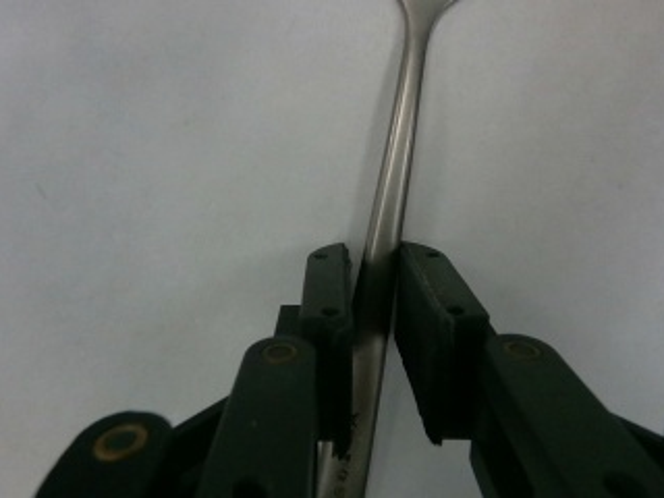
depth from camera for pixel (92, 133)
(Unit: centimetres)
=> about 10.5 centimeters
depth from camera for the handle at pixel (399, 133)
(Unit: centimetres)
=> about 10.4 centimeters
depth from camera for pixel (627, 106)
(Unit: centimetres)
=> about 10.3 centimeters
depth from camera for pixel (386, 160)
(Unit: centimetres)
=> about 10.5 centimeters
depth from camera for pixel (609, 272)
(Unit: centimetres)
=> about 10.8 centimeters
depth from camera for pixel (324, 295)
(Unit: centimetres)
=> about 7.8 centimeters
